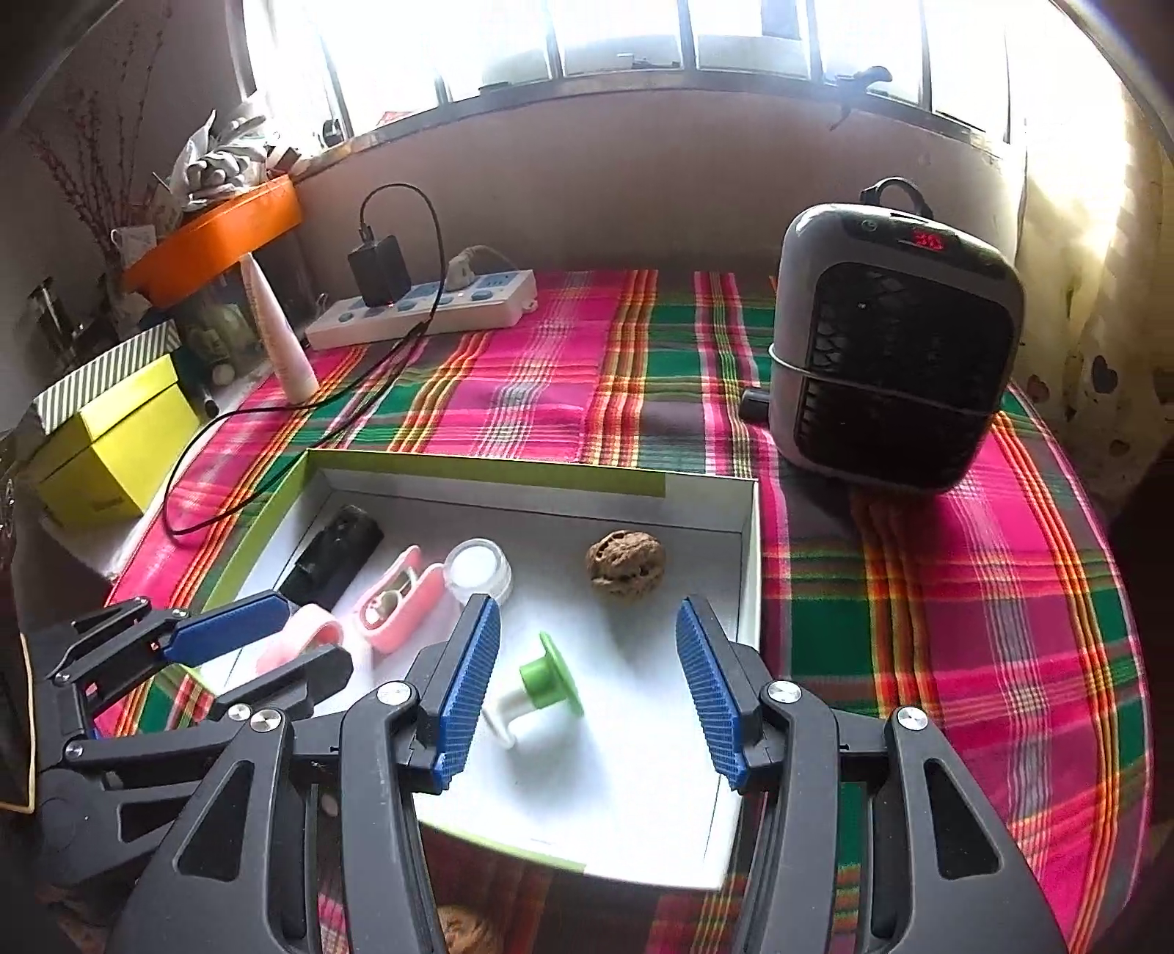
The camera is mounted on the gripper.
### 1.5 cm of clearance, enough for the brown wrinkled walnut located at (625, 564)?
No

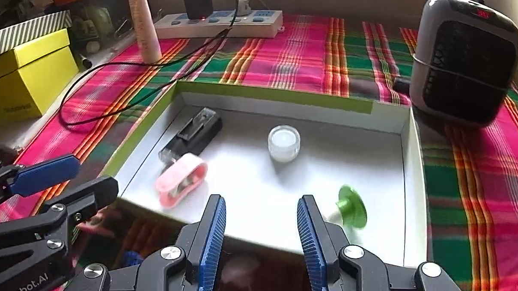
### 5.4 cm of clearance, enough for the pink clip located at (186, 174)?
Yes

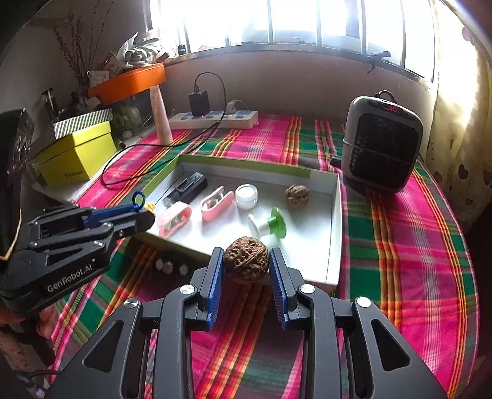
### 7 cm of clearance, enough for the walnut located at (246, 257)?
Yes

